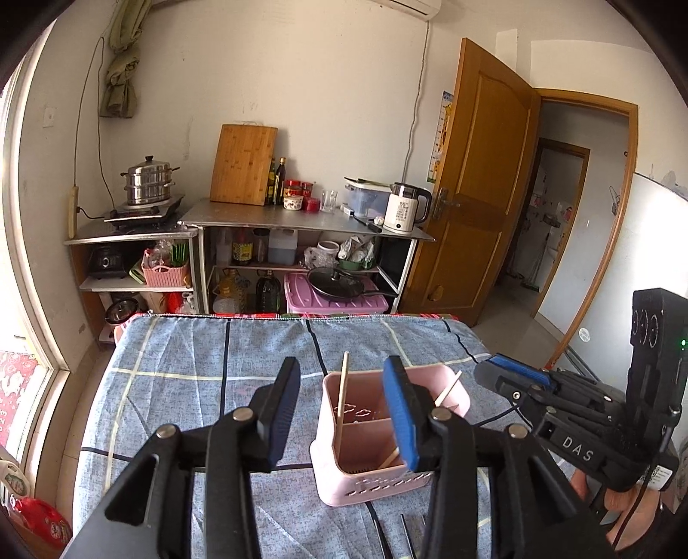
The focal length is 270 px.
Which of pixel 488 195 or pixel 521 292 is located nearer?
pixel 488 195

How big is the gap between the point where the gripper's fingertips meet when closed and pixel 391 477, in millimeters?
175

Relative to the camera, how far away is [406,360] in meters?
0.486

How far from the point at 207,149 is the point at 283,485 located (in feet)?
4.935

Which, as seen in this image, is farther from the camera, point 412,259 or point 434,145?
point 434,145

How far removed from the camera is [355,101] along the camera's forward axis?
47.99 inches

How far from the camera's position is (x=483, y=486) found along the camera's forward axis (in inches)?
10.15

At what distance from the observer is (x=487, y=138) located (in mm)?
1153

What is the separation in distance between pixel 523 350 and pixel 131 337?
2473mm

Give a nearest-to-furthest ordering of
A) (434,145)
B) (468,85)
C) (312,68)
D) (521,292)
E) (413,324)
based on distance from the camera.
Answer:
(413,324)
(468,85)
(312,68)
(434,145)
(521,292)

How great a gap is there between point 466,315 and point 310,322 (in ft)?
5.623

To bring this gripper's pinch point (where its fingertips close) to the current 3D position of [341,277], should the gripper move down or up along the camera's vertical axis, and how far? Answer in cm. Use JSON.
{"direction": "up", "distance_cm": 13.2}

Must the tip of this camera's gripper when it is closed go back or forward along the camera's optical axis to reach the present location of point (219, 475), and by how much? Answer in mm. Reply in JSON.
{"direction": "back", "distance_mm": 81}

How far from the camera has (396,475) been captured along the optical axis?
0.211 meters

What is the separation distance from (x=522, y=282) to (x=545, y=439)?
12.924 feet

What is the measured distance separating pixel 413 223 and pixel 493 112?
0.907 meters

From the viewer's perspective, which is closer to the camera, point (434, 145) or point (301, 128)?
point (301, 128)

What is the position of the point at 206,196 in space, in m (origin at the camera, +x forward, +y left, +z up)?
(1.272, 0.750, 0.553)

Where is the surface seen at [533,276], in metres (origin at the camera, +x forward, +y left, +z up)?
(3.262, -2.958, 0.289)

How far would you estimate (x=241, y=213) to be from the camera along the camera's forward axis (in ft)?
3.650

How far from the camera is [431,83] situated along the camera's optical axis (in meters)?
1.223

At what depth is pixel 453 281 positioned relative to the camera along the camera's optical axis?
1648 millimetres

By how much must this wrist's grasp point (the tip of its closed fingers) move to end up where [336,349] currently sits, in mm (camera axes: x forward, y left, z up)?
(345, 7, -63)

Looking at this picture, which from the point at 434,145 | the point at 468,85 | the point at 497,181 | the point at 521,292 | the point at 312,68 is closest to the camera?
the point at 468,85

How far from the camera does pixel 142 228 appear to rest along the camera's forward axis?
33.89 inches

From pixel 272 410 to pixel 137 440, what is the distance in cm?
32.3

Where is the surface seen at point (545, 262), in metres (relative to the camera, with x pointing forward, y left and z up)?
(3.071, -3.068, 0.502)
